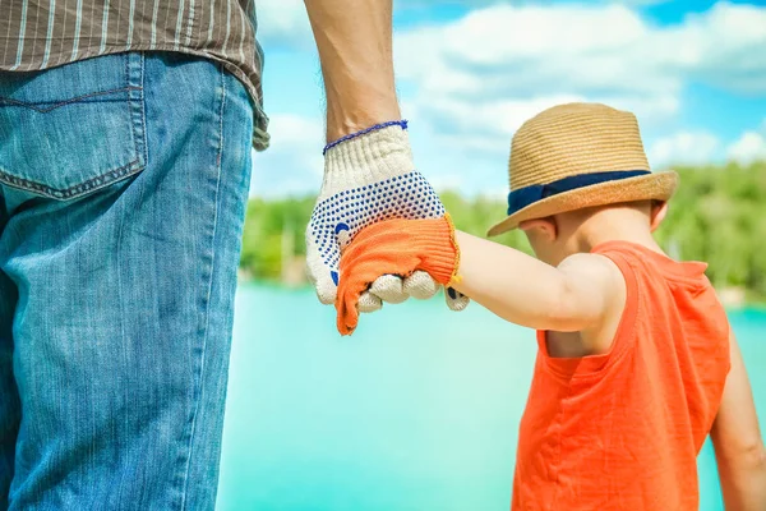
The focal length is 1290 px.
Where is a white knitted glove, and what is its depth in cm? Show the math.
Pixel: (368, 202)
Opposite edges: (370, 132), (370, 311)
Span in the image = 311 - 132 = 179 px
Physical span ~ 16.4 cm
Distance = focal length * physical span / span in the image = 1290 * 16.4 / 179 = 118.2 cm
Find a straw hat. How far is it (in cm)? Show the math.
Pixel: (578, 164)
Opposite edges: (510, 175), (674, 173)
Span in the image = sqrt((674 - 510)**2 + (175 - 173)**2) = 164 px
Physical span ~ 21.3 cm
Distance = focal length * physical span / span in the image = 1290 * 21.3 / 164 = 167.5 cm
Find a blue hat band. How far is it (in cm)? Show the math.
Pixel: (563, 187)
Opposite edges: (508, 201), (647, 170)
Span in the image = sqrt((647 - 508)**2 + (201 - 170)**2) = 142 px
Physical span ~ 18.5 cm
Distance = focal length * physical span / span in the image = 1290 * 18.5 / 142 = 168.1 cm
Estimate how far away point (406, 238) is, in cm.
116.3
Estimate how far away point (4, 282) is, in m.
1.199
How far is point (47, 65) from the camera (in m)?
1.104
